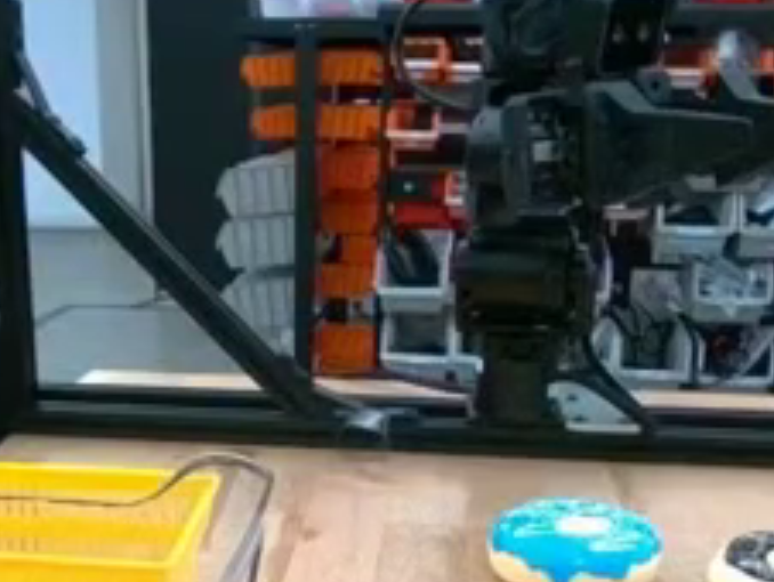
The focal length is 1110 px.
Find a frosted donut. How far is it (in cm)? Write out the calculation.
Position in the image: (577, 546)
Endpoints: (491, 552), (659, 552)
Span in the image = 659 - 491 = 168 px
True span: about 8.0 cm
Distance = focal length * true span / span in the image = 1110 * 8.0 / 168 = 52.9 cm
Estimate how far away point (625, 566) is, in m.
0.528
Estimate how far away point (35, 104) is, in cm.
72.6
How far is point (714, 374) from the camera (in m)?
2.295
